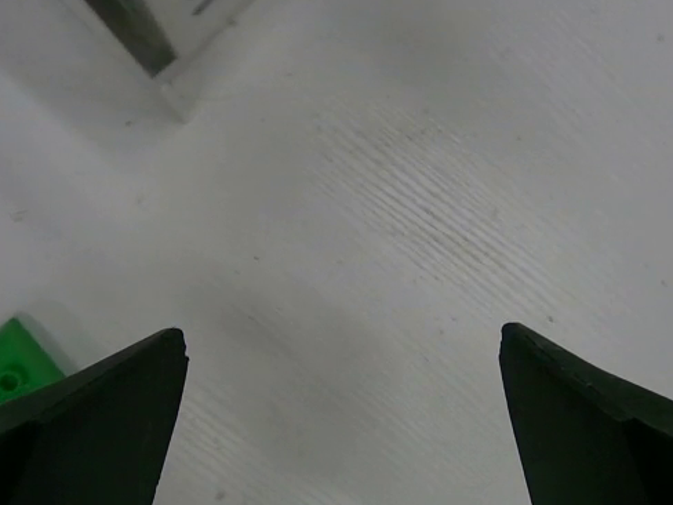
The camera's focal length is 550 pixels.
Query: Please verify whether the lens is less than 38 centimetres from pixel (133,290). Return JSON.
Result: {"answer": true}
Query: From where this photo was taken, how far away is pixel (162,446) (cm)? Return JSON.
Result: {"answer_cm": 13.1}
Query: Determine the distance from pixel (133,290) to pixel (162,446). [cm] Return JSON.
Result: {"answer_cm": 12.2}
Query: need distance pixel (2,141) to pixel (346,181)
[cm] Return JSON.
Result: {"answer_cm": 14.7}
